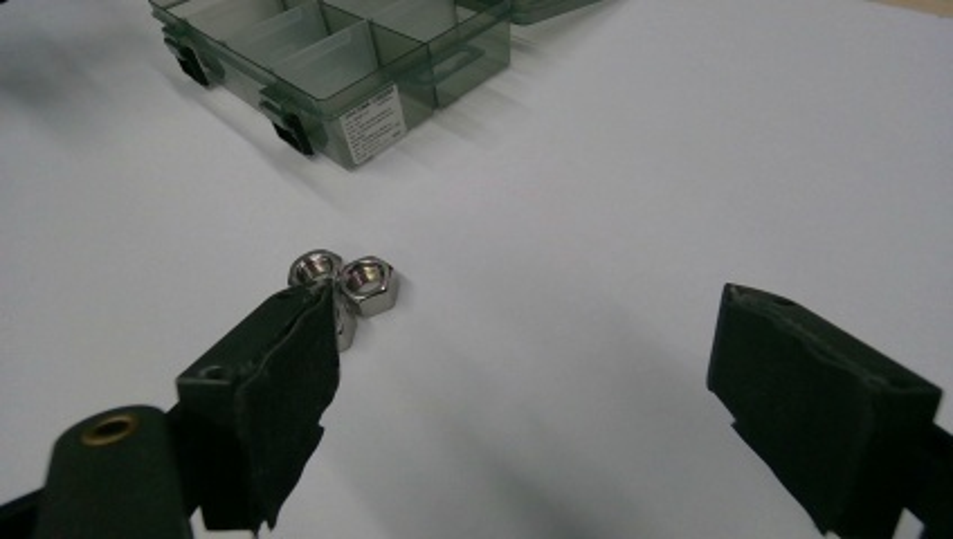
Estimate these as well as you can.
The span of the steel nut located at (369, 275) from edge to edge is 2.2 cm.
